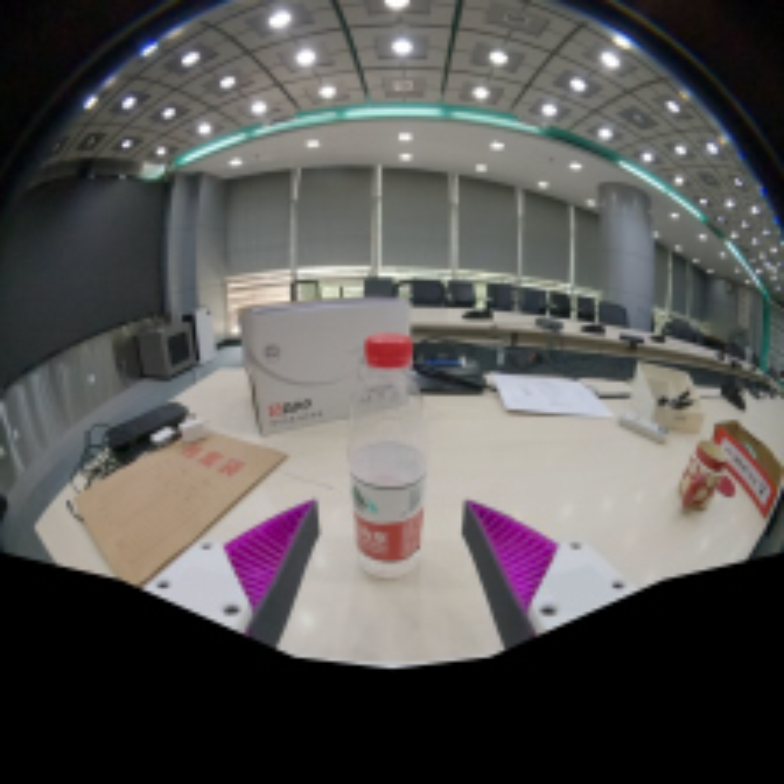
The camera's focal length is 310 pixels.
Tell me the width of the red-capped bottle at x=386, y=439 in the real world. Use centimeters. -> 5.7 cm
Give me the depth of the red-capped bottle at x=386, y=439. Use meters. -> About 0.207 m.
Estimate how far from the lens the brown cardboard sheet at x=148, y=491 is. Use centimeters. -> 32.5 cm.
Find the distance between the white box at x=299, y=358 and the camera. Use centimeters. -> Looks like 50.5 cm.
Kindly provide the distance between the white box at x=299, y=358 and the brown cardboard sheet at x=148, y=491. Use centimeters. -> The distance is about 34.4 cm.
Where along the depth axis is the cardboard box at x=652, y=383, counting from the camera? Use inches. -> The cardboard box at x=652, y=383 sits about 22.7 in away.
